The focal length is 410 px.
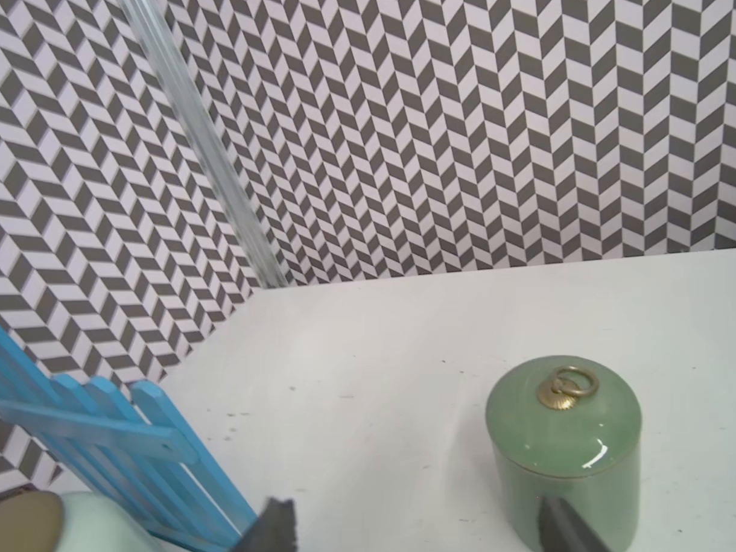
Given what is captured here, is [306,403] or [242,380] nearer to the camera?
[306,403]

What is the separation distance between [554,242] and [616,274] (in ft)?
0.42

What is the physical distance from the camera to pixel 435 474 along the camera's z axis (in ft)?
0.98

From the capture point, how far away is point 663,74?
0.41 meters

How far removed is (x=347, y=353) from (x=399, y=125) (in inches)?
11.84

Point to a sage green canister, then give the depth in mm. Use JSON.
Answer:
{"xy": [563, 455], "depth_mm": 191}

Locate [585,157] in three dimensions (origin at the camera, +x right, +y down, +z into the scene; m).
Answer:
(0.267, -0.135, 0.478)

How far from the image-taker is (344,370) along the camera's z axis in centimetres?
43.7

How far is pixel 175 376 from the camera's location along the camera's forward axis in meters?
0.54

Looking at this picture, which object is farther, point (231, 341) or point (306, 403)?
point (231, 341)

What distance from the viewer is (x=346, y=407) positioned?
38.7 centimetres

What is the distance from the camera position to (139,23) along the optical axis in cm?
60.4

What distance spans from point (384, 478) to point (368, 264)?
1.376 ft

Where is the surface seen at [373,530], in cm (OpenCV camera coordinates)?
(0.5, 16.5, 27.8)

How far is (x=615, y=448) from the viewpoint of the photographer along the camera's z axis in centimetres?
18.7

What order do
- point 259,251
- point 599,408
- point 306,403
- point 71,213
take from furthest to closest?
point 259,251 → point 71,213 → point 306,403 → point 599,408

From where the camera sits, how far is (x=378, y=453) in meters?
0.33

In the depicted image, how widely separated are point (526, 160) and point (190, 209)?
1.670 feet
